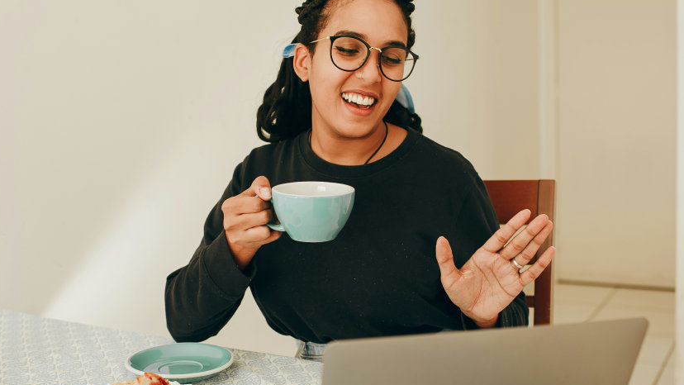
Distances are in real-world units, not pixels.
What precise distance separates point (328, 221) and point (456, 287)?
262mm

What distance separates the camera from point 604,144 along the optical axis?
395 centimetres

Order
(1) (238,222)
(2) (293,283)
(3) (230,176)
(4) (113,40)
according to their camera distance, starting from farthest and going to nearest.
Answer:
(3) (230,176) > (4) (113,40) > (2) (293,283) > (1) (238,222)

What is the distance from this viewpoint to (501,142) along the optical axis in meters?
3.45

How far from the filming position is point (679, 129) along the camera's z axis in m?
2.08

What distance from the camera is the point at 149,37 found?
5.72 feet

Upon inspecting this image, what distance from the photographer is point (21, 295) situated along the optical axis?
1.57 m

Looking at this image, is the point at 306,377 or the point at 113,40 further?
the point at 113,40

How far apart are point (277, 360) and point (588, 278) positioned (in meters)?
3.30

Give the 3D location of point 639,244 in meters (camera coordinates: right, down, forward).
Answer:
(1.66, 0.29, 3.94)

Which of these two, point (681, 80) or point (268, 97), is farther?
point (681, 80)

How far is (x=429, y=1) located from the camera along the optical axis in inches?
109

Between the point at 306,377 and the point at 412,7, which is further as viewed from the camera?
the point at 412,7

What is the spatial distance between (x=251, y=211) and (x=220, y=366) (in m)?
0.24

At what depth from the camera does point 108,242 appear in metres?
1.72

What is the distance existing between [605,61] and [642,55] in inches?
7.5

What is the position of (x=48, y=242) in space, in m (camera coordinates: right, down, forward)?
(-0.64, 0.11, 1.59)

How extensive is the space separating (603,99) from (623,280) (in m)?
1.02

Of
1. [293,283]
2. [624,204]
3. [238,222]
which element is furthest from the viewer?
[624,204]

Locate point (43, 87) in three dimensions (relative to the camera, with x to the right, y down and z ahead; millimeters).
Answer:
(-624, -218, 1535)

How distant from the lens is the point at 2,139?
58.4 inches

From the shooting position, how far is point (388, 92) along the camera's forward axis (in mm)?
1300

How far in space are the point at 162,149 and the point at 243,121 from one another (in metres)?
0.27
